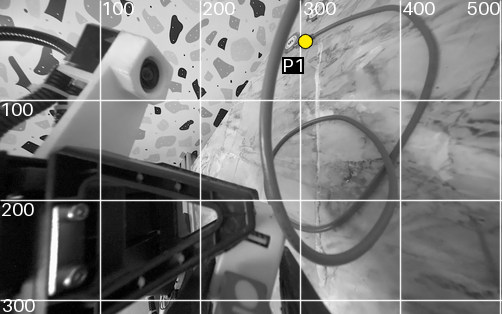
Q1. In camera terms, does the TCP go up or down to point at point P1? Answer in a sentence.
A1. Move up in the image.

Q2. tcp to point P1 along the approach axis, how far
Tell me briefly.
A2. 28.2 cm along the approach axis.

